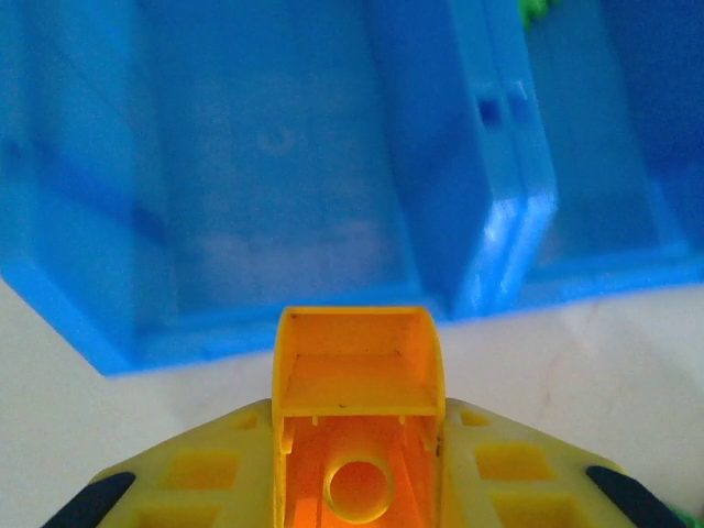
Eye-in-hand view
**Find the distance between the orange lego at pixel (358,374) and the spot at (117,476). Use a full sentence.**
The direct distance between the orange lego at pixel (358,374) and the spot at (117,476) works out to 1.7 inches.

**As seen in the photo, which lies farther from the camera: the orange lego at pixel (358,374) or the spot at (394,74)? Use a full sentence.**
Between the orange lego at pixel (358,374) and the spot at (394,74), the one lying at greater depth is the spot at (394,74).

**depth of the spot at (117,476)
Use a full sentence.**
From the look of it, the spot at (117,476) is 2.5 inches from the camera.

